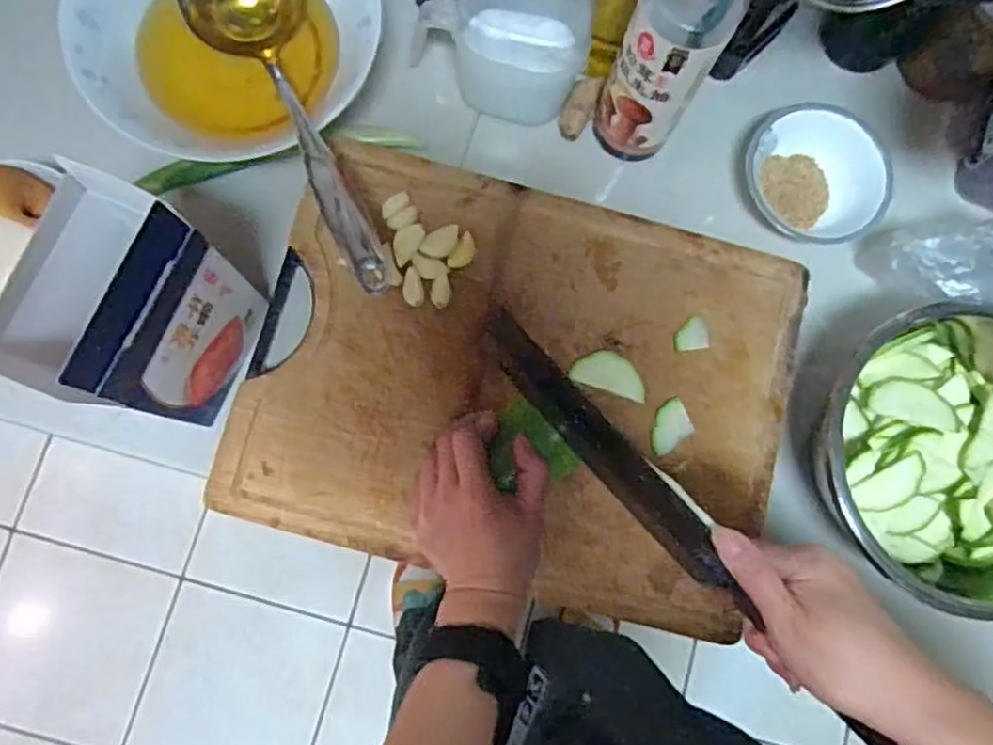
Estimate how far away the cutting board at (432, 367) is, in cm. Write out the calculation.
Edge pixels: (237, 389), (760, 534)
True size ≈ 41.8 cm
Size in the image = √((760 - 237)² + (534 - 389)²) = 543 px
Focal length ≈ 690 px
Distance from the camera = focal length × true size / size in the image = 690 × 41.8 / 543 = 53.1 cm
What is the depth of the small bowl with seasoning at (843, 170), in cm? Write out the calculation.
Edge pixels: (744, 176), (893, 176)
True size ≈ 12.7 cm
Size in the image = 893 - 744 = 149 px
Distance from the camera = focal length × true size / size in the image = 690 × 12.7 / 149 = 58.8 cm
